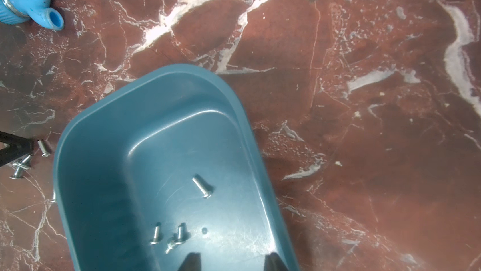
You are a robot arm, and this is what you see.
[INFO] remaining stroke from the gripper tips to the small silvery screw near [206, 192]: 8.9 cm.
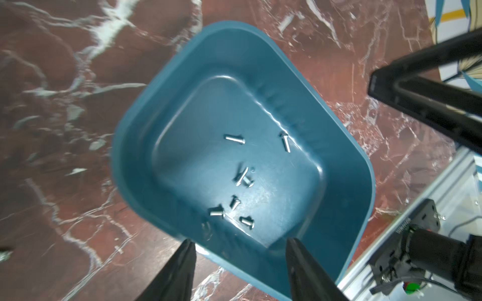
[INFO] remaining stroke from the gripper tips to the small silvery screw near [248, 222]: 8.3 cm.
